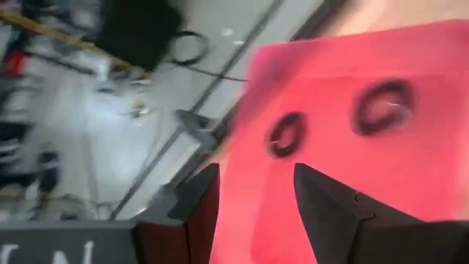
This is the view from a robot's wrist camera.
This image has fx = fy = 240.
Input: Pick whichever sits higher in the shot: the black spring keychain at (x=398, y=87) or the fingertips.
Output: the black spring keychain at (x=398, y=87)
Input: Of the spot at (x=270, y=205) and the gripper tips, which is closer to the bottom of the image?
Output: the spot at (x=270, y=205)
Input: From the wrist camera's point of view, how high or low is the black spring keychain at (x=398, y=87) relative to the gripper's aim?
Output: 2.1 centimeters up
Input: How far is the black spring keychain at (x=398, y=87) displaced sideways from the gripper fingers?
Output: 14.1 centimeters right
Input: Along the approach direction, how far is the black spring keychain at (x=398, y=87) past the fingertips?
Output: 12.6 centimeters
